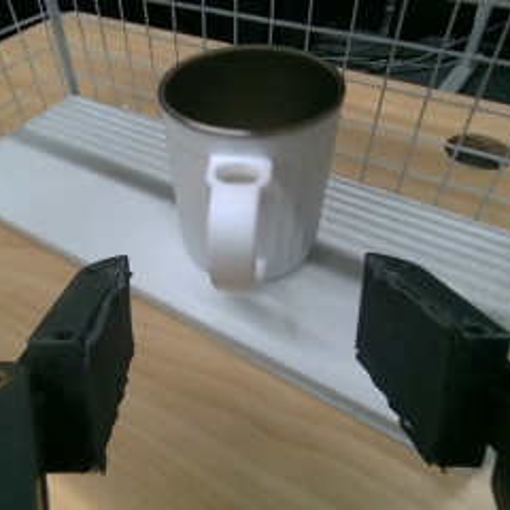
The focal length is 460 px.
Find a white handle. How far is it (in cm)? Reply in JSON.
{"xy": [236, 177], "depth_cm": 19.9}
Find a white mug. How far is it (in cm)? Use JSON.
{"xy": [249, 98], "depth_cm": 26.5}
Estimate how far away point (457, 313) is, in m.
0.07
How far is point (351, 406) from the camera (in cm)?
22.0
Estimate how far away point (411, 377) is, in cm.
8.2
